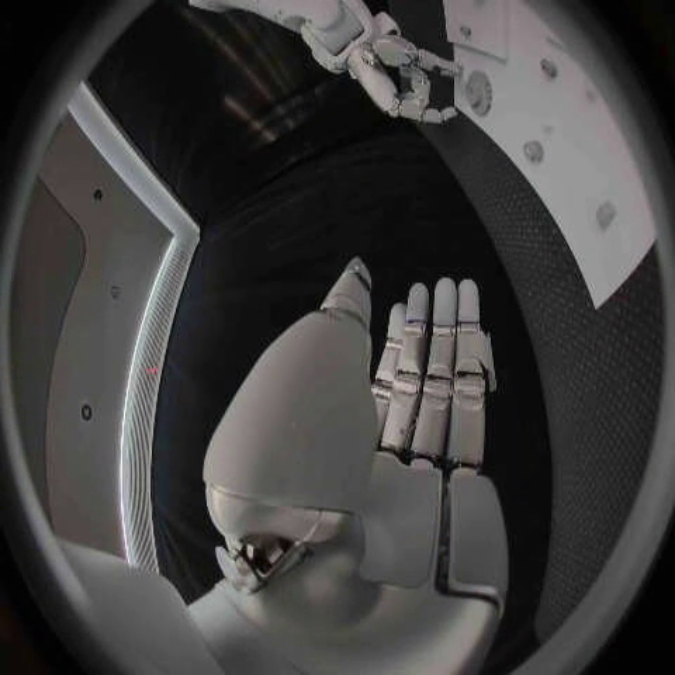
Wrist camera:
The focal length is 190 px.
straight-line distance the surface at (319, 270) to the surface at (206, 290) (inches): 34.0
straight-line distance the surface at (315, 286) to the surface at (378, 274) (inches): 8.7
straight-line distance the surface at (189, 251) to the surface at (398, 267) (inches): 71.5
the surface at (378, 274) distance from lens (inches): 22.3
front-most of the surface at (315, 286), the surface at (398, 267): surface at (398, 267)
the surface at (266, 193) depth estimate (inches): 41.5
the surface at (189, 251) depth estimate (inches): 53.8
